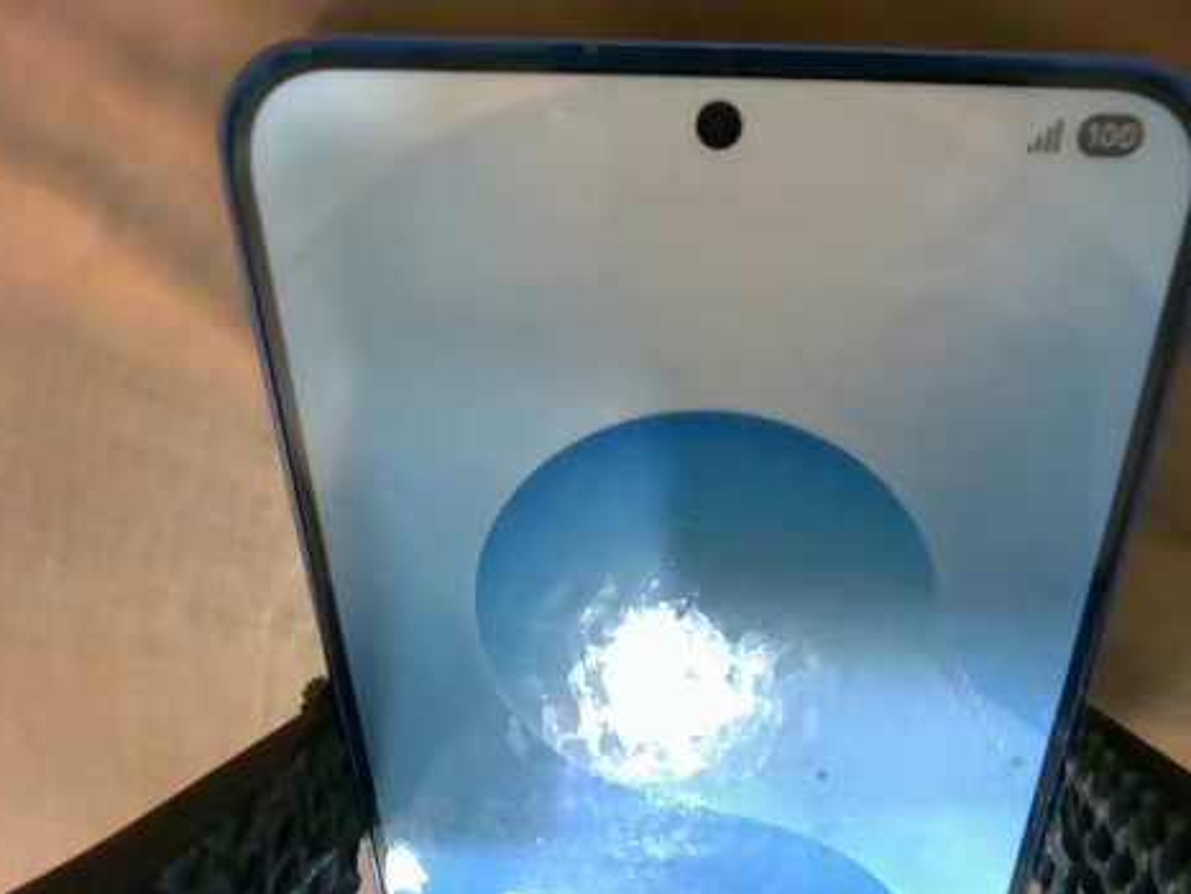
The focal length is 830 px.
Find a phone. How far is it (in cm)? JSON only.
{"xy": [727, 307], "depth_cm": 6.8}
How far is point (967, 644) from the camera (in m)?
0.08
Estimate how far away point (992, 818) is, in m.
0.09
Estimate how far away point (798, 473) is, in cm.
7.4
